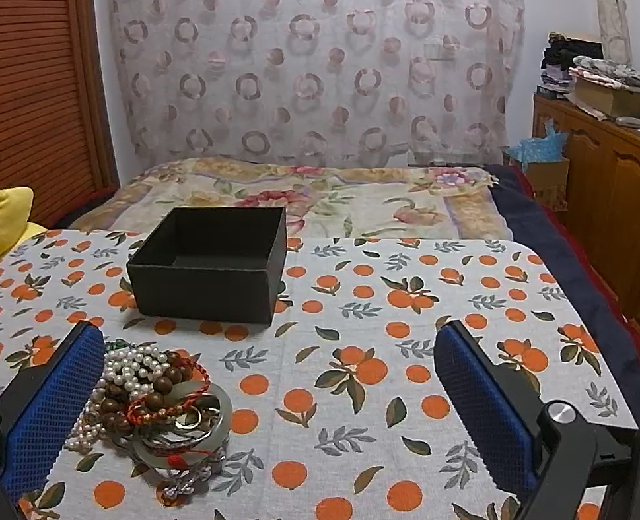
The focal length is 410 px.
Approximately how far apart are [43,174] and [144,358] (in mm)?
1066

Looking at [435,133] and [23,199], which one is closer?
[23,199]

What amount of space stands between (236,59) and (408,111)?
976mm

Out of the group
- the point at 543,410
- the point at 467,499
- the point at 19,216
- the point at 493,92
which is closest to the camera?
the point at 543,410

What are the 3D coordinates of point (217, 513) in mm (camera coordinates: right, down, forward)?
(-54, 151, 201)

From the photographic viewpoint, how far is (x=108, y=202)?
1.20m

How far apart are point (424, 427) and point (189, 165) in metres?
1.43

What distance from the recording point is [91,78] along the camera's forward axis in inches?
47.22

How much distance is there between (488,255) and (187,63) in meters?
2.08

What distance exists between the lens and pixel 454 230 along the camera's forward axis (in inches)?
42.88

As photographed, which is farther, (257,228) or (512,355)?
(257,228)

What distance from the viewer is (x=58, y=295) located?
1.239ft

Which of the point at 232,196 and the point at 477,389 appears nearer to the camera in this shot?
the point at 477,389

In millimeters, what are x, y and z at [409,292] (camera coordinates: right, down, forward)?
(87, 33, 391)

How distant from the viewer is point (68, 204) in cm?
115.4

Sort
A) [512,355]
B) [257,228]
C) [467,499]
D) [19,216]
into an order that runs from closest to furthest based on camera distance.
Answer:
1. [467,499]
2. [512,355]
3. [257,228]
4. [19,216]

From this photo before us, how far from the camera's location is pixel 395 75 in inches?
77.64

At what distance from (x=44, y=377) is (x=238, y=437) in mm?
199

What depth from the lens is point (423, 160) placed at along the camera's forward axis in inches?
86.09

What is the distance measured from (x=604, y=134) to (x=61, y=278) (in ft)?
6.10

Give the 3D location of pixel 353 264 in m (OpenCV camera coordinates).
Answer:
(0.036, 0.006, 0.437)

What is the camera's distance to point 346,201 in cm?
128.6

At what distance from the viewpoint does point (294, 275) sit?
0.42 m
